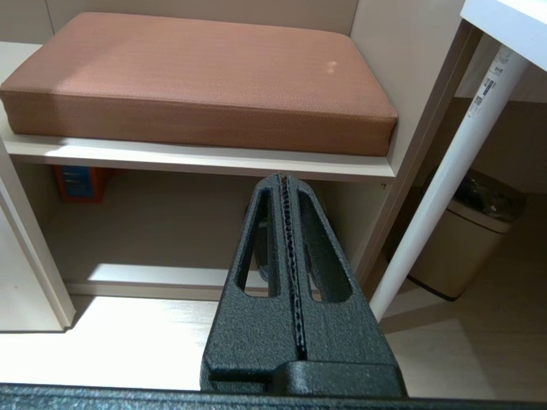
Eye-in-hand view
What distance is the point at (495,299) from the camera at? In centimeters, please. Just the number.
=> 103.1
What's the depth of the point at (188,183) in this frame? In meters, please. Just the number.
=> 1.104
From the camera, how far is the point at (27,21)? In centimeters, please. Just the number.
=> 89.0
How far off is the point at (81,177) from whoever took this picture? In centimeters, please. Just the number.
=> 94.5
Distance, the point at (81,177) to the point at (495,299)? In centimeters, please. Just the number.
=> 117.0
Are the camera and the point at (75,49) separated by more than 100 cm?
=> No
